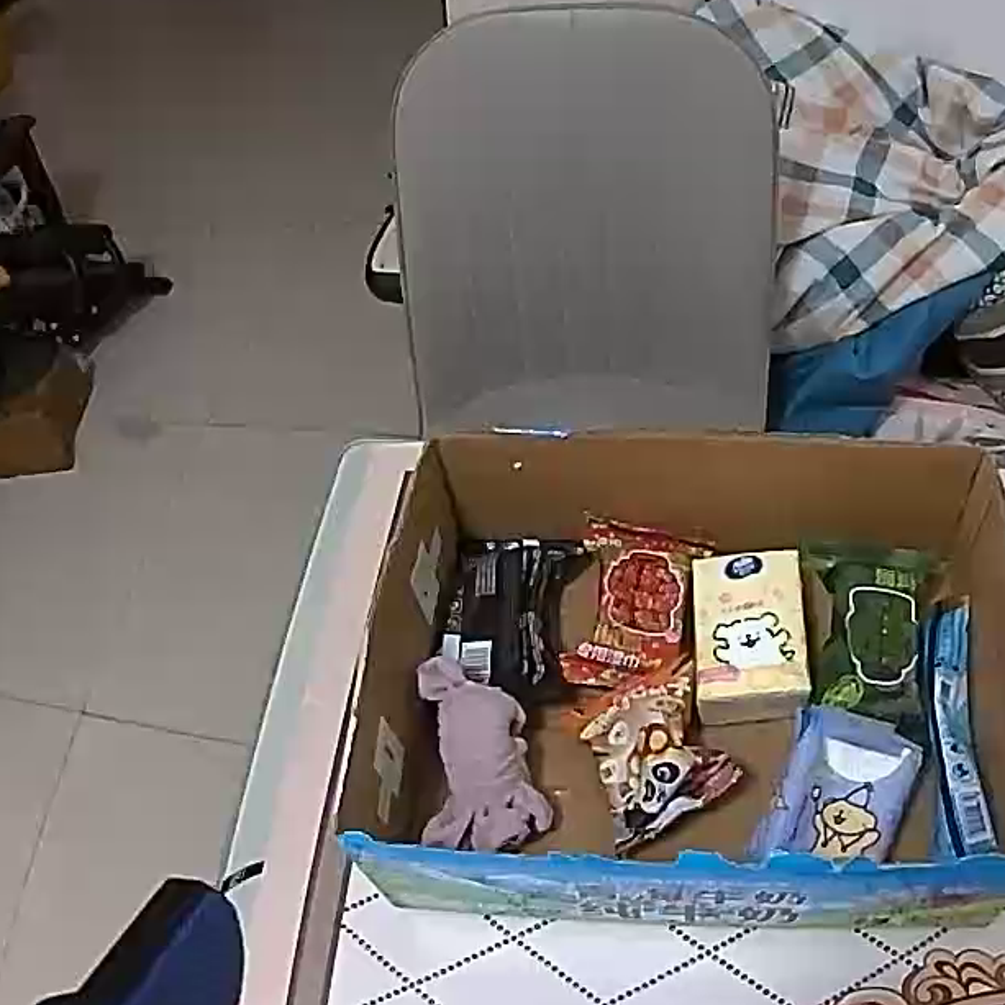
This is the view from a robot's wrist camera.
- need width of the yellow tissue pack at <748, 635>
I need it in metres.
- Measured across, the yellow tissue pack at <748, 635> comes to 0.061 metres.
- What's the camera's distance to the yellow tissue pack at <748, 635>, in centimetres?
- The z-distance from the camera to the yellow tissue pack at <748, 635> is 55.0 centimetres.
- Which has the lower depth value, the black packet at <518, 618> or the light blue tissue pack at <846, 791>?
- Of the black packet at <518, 618> and the light blue tissue pack at <846, 791>, the lower depth value goes to the light blue tissue pack.
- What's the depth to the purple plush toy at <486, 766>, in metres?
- The purple plush toy at <486, 766> sits 0.508 metres from the camera.
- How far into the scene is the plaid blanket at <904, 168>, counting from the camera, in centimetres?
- The plaid blanket at <904, 168> sits 108.6 centimetres from the camera.
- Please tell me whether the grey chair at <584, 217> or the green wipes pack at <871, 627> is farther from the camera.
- Between the grey chair at <584, 217> and the green wipes pack at <871, 627>, the more distant from the lens is the grey chair.
